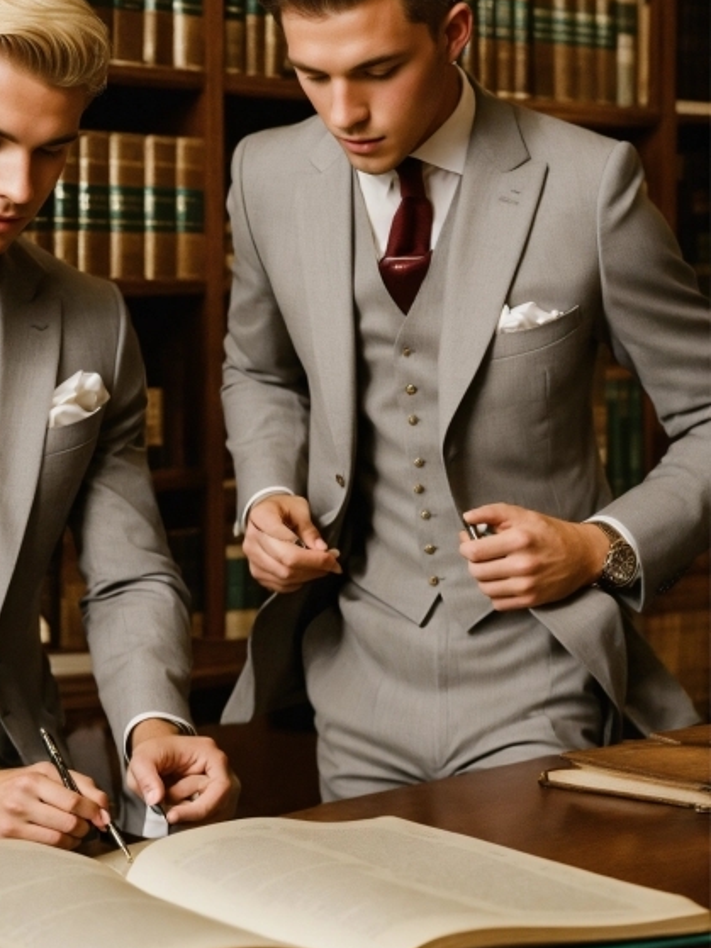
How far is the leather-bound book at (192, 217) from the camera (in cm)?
306.8
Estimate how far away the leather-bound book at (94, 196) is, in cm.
297.5
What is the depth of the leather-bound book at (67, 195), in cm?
294.9
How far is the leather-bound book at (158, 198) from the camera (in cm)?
303.9
